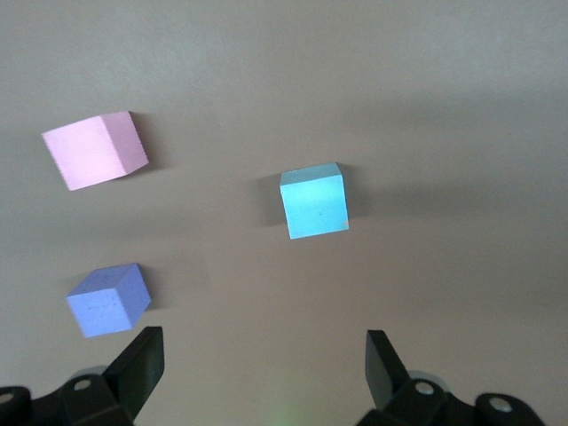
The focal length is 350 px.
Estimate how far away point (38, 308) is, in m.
0.468
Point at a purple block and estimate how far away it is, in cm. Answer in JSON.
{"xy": [109, 300], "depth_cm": 39.2}
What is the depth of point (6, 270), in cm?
44.6
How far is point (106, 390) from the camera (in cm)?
10.1
